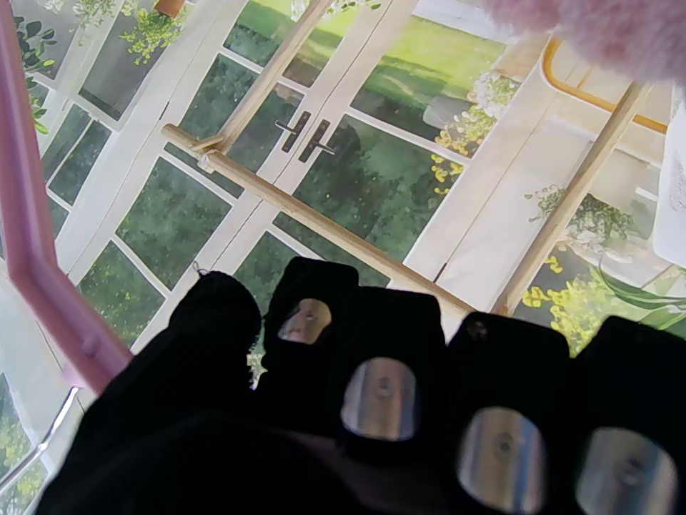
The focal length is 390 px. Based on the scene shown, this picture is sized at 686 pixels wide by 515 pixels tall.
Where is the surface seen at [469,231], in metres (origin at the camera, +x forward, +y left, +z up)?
(0.490, -0.160, 0.033)

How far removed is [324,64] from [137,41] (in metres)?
0.456

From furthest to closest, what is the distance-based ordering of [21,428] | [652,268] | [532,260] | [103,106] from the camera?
1. [103,106]
2. [21,428]
3. [652,268]
4. [532,260]

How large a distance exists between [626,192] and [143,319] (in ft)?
2.325

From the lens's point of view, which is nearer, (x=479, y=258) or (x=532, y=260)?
(x=532, y=260)

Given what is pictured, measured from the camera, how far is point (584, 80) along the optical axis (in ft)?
1.588

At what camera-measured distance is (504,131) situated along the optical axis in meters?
0.502

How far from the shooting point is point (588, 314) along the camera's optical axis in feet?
1.443

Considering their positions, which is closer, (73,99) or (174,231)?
(174,231)

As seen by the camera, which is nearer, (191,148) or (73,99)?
(191,148)

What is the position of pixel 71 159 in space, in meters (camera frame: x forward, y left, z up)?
(0.791, 0.551, 0.199)

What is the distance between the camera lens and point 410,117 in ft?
1.813

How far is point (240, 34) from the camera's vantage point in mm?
709

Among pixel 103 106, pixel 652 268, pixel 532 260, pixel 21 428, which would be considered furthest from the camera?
pixel 103 106

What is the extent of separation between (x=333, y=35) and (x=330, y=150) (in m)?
0.202

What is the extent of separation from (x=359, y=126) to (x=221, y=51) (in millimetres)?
337

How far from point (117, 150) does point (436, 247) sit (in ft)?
2.075

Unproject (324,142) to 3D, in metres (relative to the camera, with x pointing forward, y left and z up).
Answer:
(0.595, 0.028, 0.175)

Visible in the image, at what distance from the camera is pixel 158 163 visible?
2.308ft

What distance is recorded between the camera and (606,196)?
18.50 inches

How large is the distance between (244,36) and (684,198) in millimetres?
712

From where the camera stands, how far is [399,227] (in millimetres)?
525

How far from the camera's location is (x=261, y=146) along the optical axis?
0.633m
